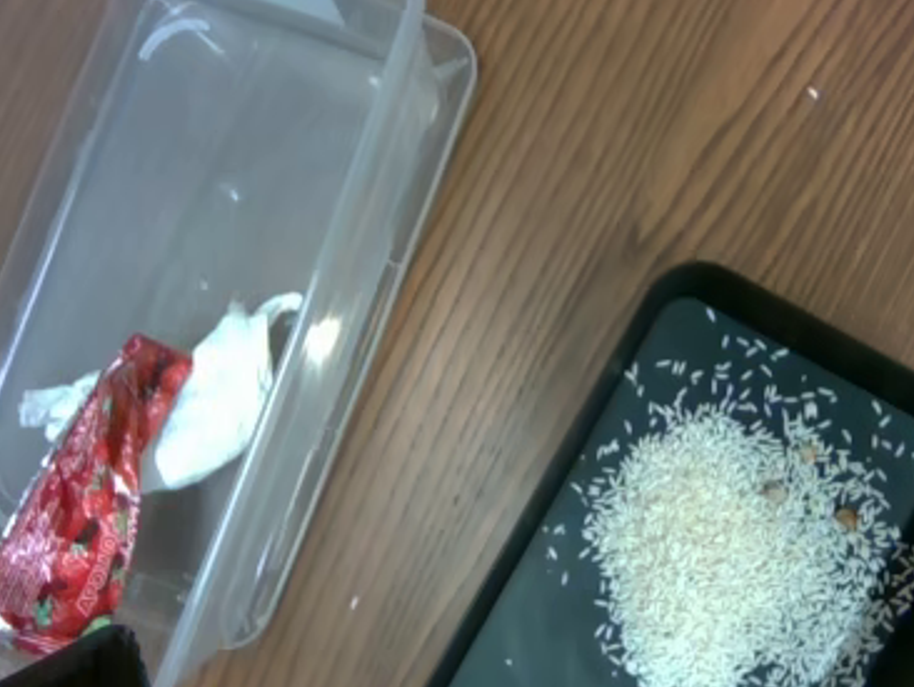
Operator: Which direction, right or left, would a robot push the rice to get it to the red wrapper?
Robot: left
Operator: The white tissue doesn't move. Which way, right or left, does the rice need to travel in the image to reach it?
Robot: left
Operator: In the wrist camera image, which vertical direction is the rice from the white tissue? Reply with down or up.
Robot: down
